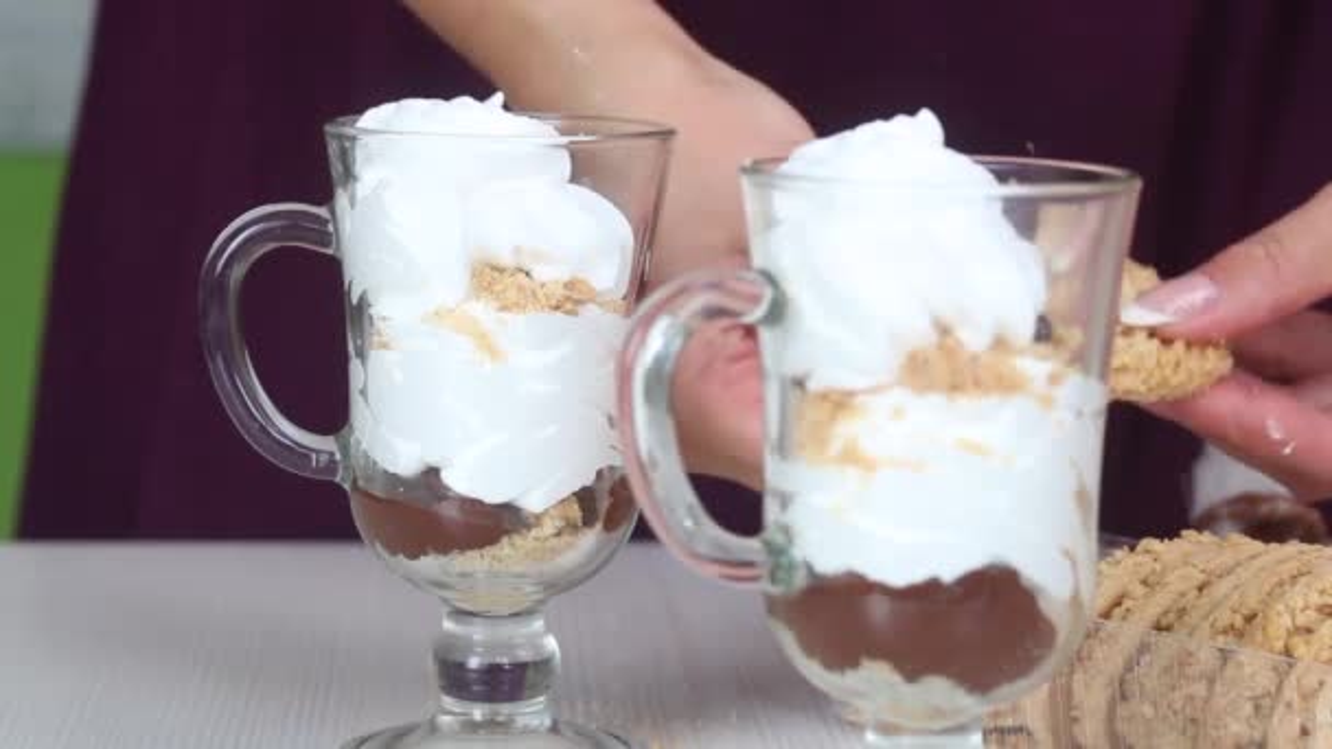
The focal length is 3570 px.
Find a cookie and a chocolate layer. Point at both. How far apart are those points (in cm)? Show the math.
Cookie: at (1160, 355), depth ≈ 85.7 cm
Chocolate layer: at (923, 627), depth ≈ 69.3 cm
Offset across the image ≈ 8.7 cm
Depth offset = 85.7 − 69.3 = 16.4 cm
Distance = √(offset across the image² + depth offset²) = √(8.7² + 16.4²) = 18.6 cm
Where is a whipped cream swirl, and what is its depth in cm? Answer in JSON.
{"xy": [454, 336], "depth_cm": 76.8}
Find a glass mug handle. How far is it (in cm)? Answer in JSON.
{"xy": [658, 419], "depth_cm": 70.1}
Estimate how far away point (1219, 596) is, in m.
0.78
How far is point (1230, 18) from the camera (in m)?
1.10
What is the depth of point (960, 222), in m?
0.68
